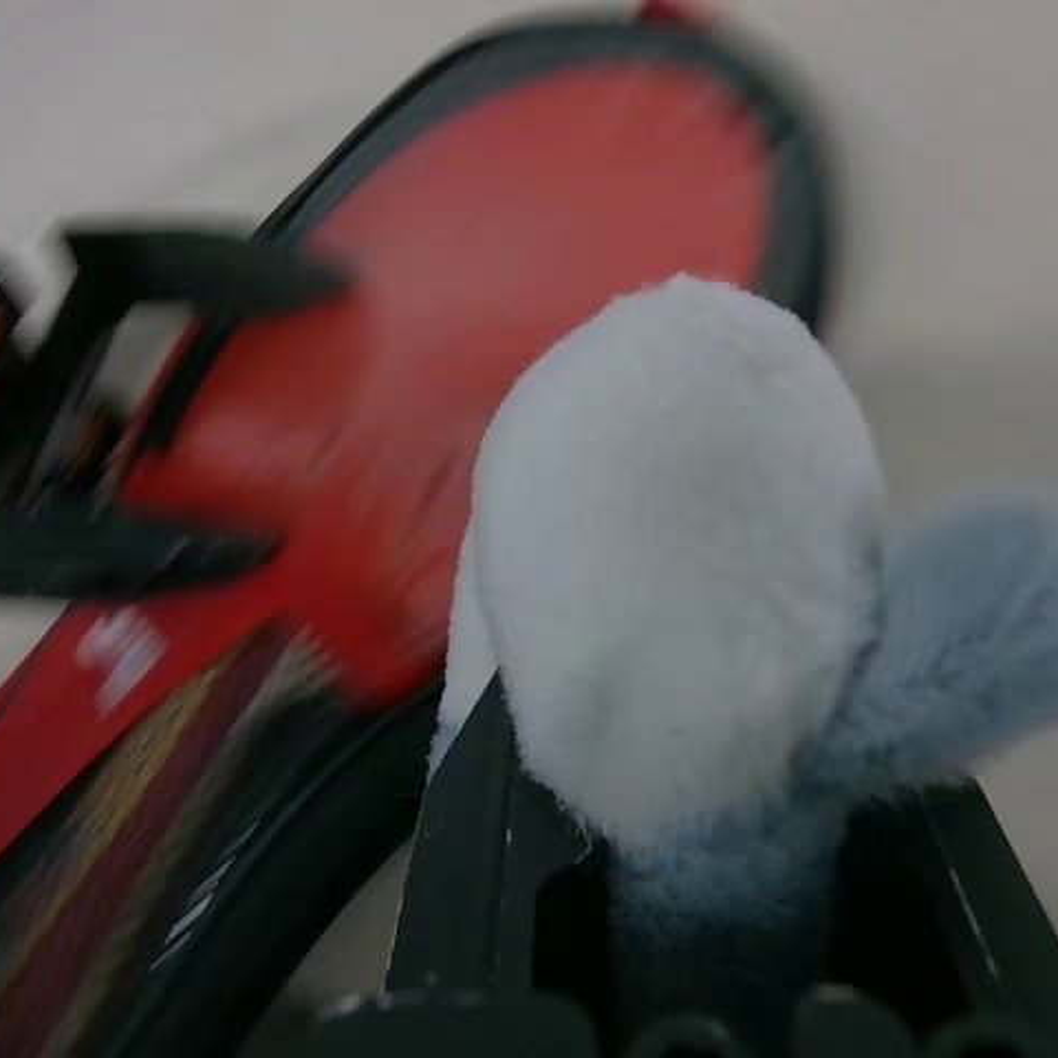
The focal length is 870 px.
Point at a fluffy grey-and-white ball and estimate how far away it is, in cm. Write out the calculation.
Pixel: (728, 576)
Endpoints: (500, 408), (894, 788)
Apparent size = √((894 − 500)² + (788 − 408)²) = 547 px
Real size ≈ 4.1 cm
Depth = focal length × real size / apparent size = 870 × 4.1 / 547 = 6.5 cm
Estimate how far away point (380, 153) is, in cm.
25.1
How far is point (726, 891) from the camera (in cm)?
6.1
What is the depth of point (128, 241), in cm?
20.9
